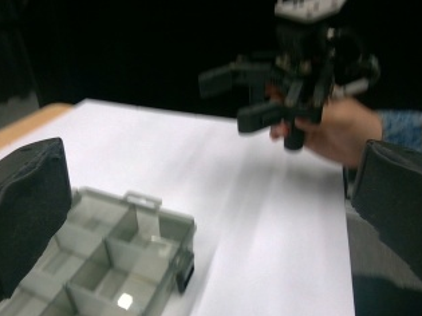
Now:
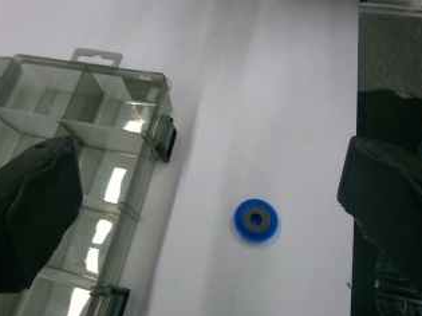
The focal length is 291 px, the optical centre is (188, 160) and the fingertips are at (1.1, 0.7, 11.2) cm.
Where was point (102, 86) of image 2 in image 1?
[139, 222]
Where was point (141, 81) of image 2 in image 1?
[173, 221]
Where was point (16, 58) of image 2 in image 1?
[81, 190]
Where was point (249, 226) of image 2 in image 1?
out of view
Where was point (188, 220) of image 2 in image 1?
out of view
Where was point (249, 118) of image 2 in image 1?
[258, 270]
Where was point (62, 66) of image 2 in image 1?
[114, 201]
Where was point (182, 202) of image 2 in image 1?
out of view
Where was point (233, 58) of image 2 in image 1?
[246, 220]
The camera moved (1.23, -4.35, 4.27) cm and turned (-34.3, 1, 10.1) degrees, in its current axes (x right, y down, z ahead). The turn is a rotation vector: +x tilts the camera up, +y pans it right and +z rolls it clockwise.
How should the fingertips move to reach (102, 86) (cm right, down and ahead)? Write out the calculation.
Match in image 1: (139, 222)
Lens distortion: small
Corrected for the turn = (139, 222) rotated by (34.3, -1, -10.1) degrees = (127, 51)
Shift in y = 51 − 86 = -35 px
Pixels from centre = 51 − 160 = -109 px
Depth = (focal length × move down − pixels from centre × move ahead) / shift = (291 × (-4.35) − (-109) × 4.27) / (-35) = (-1265.85 − (-465.43)) / (-35) = -800.42 / (-35) = 22.9 cm
Right of the camera = (x − centre x) × depth / focal length = (102 − 188) × 22.9 / 291 = -6.8 cm
Down from the camera = (y − centre y) × depth / focal length = (86 − 160) × 22.9 / 291 = -5.8 cm
Offset = (right, down, depth) − fingertips = (-6.8, -5.8, 22.9) − (1.1, 0.7, 11.2) = (-7.9, -6.5, 11.7) cm
Between the fingers? no
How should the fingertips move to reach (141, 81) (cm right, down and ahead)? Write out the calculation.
Match in image 1: (173, 221)
Lens distortion: small
Corrected for the turn = (173, 221) rotated by (34.3, -1, -10.1) degrees = (162, 43)
Shift in y = 43 − 81 = -38 px
Pixels from centre = 43 − 160 = -117 px
Depth = (focal length × move down − pixels from centre × move ahead) / shift = (291 × (-4.35) − (-117) × 4.27) / (-38) = (-1265.85 − (-499.59)) / (-38) = -766.26 / (-38) = 20.2 cm
Right of the camera = (x − centre x) × depth / focal length = (141 − 188) × 20.2 / 291 = -3.3 cm
Down from the camera = (y − centre y) × depth / focal length = (81 − 160) × 20.2 / 291 = -5.5 cm
Offset = (right, down, depth) − fingertips = (-3.3, -5.5, 20.2) − (1.1, 0.7, 11.2) = (-4.4, -6.2, 9.0) cm
Between the fingers? no
